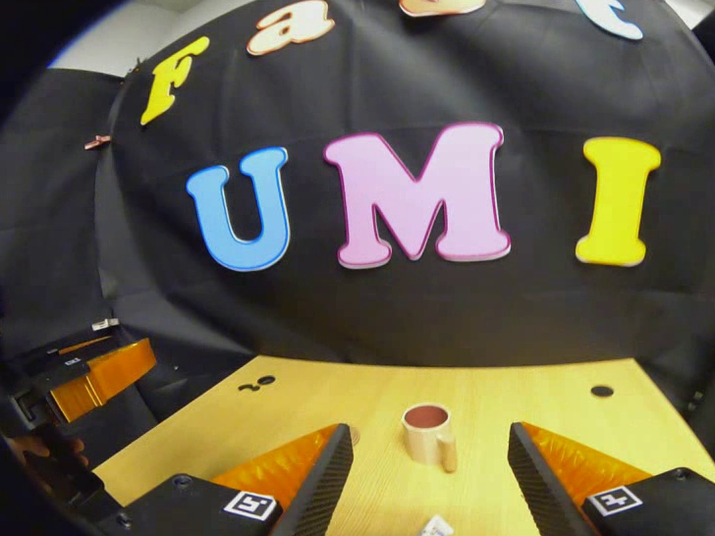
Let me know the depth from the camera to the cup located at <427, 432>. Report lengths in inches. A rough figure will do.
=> 15 inches.
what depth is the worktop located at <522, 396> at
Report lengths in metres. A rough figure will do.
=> 0.53 metres.
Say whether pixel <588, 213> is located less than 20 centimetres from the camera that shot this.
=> No.
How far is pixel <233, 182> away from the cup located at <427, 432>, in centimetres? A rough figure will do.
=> 72 centimetres.
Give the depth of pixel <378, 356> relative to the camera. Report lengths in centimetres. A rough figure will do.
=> 78 centimetres.
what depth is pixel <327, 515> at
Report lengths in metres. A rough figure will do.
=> 0.09 metres.
